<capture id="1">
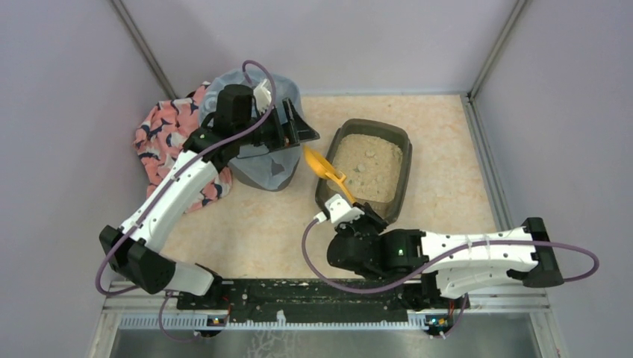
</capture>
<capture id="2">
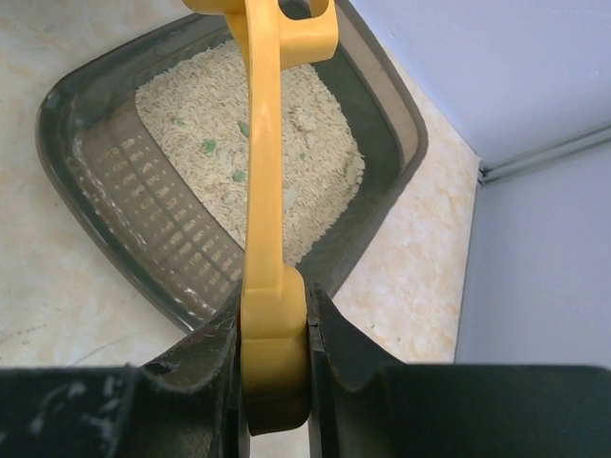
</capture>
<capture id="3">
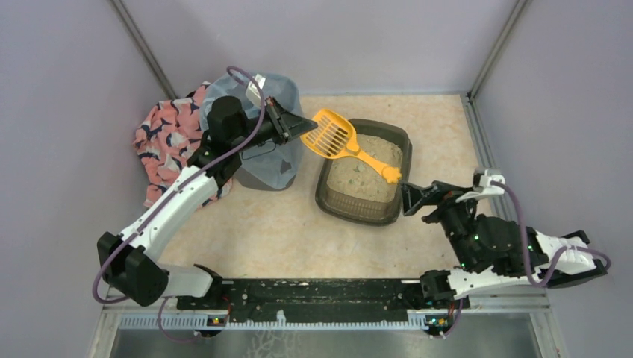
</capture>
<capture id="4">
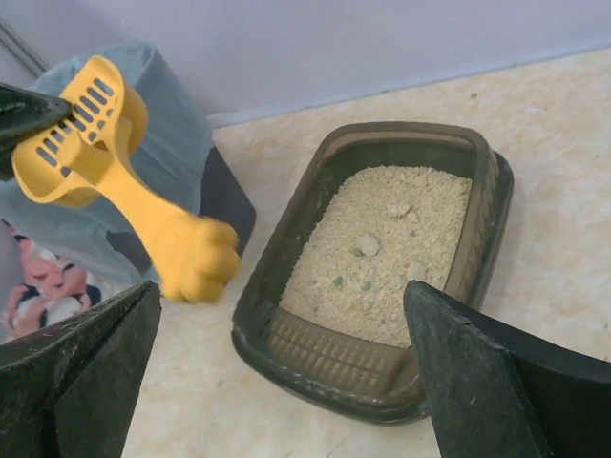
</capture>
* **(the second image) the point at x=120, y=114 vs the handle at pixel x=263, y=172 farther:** the point at x=120, y=114
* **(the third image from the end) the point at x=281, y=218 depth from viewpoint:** 10.6 centimetres
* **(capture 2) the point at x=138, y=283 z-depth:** 27.0 centimetres
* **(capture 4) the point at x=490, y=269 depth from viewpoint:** 41.3 centimetres
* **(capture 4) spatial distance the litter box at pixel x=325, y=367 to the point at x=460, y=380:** 32.4 centimetres
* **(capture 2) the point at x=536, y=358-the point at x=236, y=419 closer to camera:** the point at x=236, y=419
